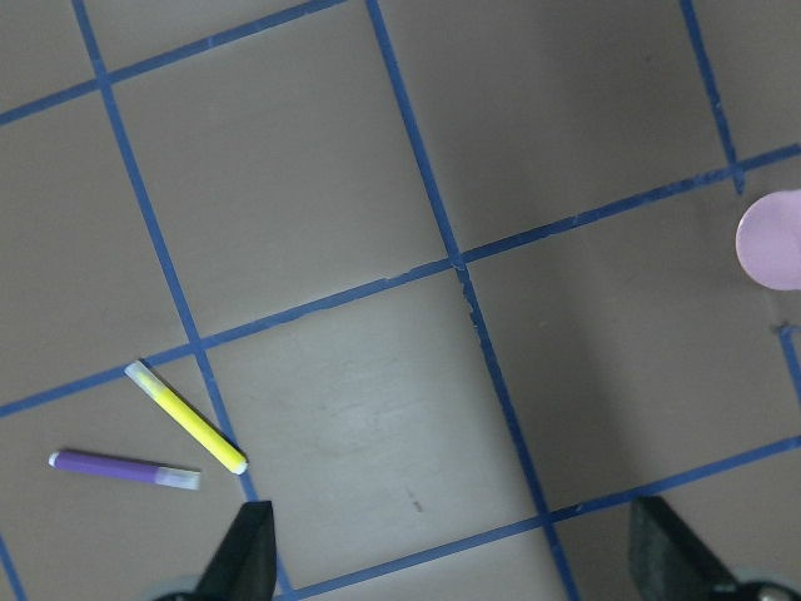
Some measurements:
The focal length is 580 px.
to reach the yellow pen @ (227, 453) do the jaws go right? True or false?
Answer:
False.
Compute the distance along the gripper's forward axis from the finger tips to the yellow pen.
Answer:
Approx. 0.335 metres.
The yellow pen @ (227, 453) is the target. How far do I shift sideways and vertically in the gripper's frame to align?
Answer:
Left 0.167 metres / down 0.110 metres.
